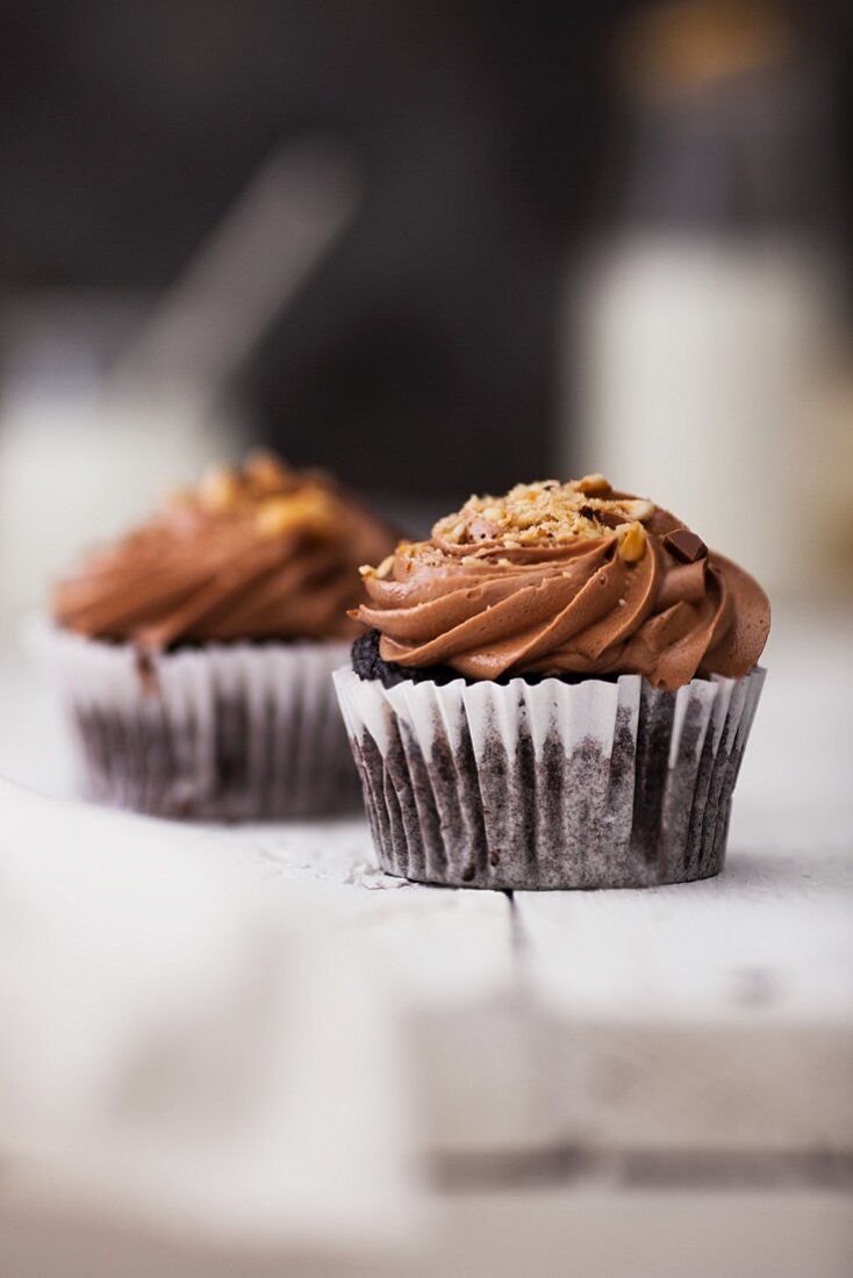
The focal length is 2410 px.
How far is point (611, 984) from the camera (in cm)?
33.6
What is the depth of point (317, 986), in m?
0.34
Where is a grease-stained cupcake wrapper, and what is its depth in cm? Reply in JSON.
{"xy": [549, 778], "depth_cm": 39.5}
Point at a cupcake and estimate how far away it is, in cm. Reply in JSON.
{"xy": [554, 694], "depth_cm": 38.8}
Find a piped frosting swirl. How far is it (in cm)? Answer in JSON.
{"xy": [568, 590], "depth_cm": 38.5}
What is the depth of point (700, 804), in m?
0.40
